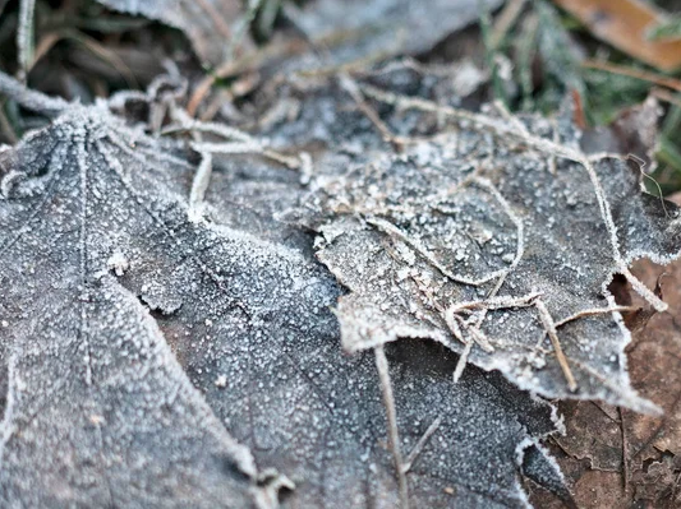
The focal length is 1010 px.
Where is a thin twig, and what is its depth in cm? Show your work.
Location: (556, 343)
Opposite edges: (538, 299), (575, 390)
Apparent span = sqrt((575 - 538)^2 + (390 - 299)^2) = 98 px
Actual span ≈ 2.0 cm
Distance from the camera = focal length * actual span / apparent span = 1010 * 2.0 / 98 = 20.6 cm
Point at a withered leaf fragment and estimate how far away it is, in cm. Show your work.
Location: (492, 248)
Opposite edges: (316, 186), (661, 305)
Apparent span = sqrt((661 - 316)^2 + (305 - 186)^2) = 365 px
Actual span ≈ 7.7 cm
Distance from the camera = focal length * actual span / apparent span = 1010 * 7.7 / 365 = 21.3 cm
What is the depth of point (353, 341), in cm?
19.0
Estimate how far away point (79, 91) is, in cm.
27.1
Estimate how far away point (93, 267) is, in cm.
20.4
